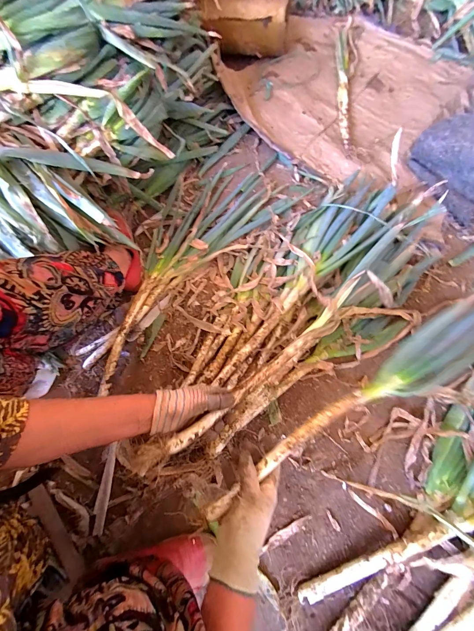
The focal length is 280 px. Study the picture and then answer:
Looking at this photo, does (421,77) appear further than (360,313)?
Yes

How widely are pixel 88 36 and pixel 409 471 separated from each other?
44.23 inches

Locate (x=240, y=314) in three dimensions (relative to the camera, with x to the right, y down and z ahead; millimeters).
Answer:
(9, -2, 686)

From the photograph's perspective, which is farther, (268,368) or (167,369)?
(167,369)

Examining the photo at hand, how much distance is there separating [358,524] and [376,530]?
3.5cm

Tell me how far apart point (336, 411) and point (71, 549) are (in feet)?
1.918

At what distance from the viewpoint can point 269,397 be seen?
62.9 cm

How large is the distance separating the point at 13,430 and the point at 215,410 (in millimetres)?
267

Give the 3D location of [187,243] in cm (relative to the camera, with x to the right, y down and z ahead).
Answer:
(-13.6, -19.7, 76.7)

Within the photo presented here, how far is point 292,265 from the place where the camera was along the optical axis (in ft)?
2.294

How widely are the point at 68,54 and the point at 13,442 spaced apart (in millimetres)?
712

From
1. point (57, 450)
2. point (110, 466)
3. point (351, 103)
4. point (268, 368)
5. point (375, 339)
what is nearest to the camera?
point (57, 450)

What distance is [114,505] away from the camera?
0.580 m

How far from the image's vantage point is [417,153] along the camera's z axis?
86.8 cm

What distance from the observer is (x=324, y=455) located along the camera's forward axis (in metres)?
0.606

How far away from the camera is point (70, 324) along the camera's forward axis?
58.1 cm

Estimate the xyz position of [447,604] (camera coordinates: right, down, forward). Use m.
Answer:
(0.356, 0.488, 0.470)

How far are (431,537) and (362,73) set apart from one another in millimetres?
1488

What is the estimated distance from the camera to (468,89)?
1018mm

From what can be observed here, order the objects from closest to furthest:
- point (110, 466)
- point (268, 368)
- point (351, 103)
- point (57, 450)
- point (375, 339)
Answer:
1. point (57, 450)
2. point (268, 368)
3. point (110, 466)
4. point (375, 339)
5. point (351, 103)

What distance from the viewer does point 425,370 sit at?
501 mm

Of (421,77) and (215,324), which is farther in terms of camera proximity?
(421,77)

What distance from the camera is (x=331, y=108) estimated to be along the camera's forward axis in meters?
1.020
